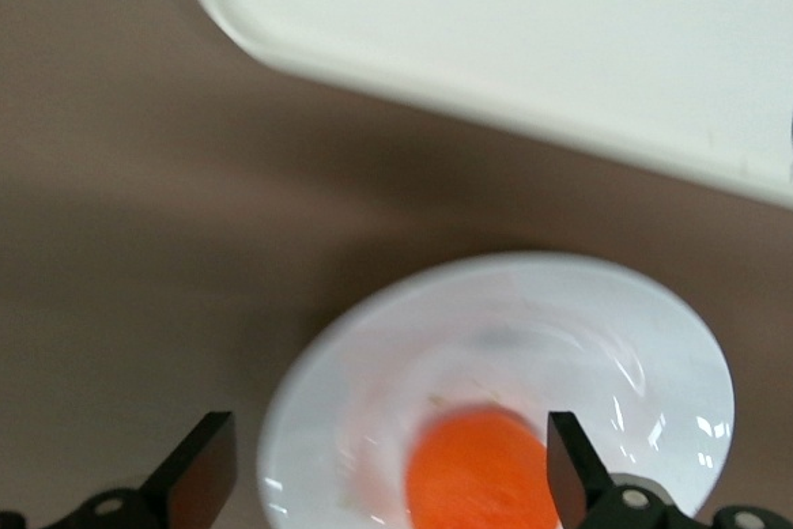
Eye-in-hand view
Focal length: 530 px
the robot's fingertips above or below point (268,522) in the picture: above
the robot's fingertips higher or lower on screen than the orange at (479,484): higher
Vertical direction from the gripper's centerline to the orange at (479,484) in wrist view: down
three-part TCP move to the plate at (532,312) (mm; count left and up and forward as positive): -61, +12, +88
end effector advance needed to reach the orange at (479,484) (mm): 62
